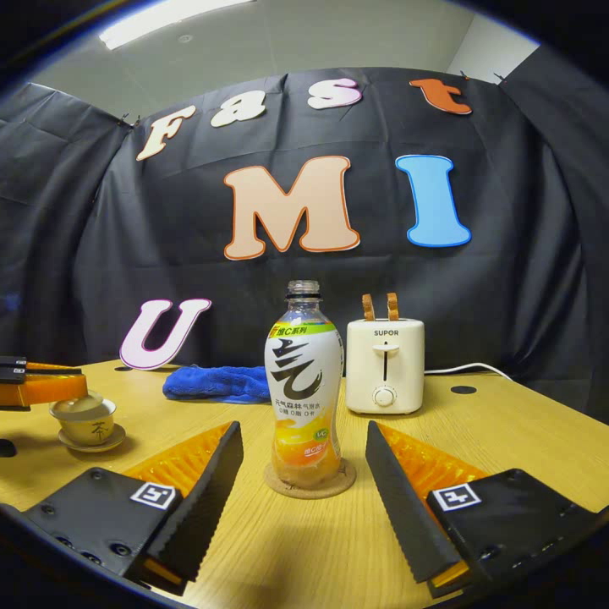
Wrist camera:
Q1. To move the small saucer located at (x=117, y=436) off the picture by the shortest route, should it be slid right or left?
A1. Left

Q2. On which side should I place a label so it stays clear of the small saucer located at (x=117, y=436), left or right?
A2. Right

